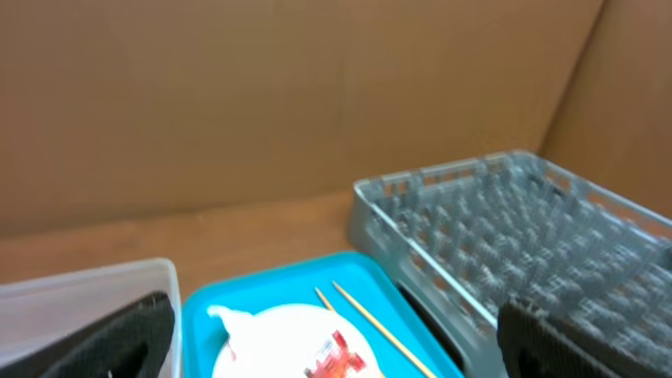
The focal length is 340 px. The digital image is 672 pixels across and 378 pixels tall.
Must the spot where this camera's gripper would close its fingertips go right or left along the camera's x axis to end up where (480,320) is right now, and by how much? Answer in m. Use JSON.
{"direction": "right", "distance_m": 0.169}

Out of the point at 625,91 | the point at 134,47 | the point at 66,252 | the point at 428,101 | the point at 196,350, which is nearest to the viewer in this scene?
the point at 196,350

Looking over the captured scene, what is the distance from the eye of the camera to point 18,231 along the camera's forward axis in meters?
0.57

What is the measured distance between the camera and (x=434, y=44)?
2.230 ft

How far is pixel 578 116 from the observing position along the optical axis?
0.92 meters

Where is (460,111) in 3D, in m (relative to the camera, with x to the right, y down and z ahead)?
(0.288, -0.184, 0.798)

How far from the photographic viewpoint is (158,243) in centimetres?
58.3

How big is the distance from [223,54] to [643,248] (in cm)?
81.2

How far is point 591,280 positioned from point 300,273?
0.48 metres

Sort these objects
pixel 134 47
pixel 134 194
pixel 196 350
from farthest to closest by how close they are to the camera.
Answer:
pixel 134 194 > pixel 134 47 > pixel 196 350

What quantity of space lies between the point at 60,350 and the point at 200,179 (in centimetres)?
61.7

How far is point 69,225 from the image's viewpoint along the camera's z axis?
0.59 m

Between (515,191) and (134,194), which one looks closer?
(134,194)

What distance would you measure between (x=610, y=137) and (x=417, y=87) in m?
0.55

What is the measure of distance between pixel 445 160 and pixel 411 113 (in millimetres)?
185

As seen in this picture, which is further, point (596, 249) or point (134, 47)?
point (596, 249)

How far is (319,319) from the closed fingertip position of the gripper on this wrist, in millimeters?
387

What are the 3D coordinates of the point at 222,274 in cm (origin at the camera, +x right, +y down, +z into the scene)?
(-18.1, 13.3, 53.6)

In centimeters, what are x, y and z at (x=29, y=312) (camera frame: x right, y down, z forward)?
(-33.8, 13.4, 37.1)

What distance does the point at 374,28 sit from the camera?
24.31 inches

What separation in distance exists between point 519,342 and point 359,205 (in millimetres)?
506

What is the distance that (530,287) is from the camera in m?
0.55

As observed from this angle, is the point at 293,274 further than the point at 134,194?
No

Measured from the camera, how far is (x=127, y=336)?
0.07 meters

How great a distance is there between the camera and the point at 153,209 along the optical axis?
637 millimetres

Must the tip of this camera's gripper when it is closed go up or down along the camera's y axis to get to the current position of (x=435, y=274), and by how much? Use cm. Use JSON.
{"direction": "down", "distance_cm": 8.0}

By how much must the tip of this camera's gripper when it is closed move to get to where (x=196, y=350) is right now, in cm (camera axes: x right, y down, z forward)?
(-17.3, 16.5, 32.5)
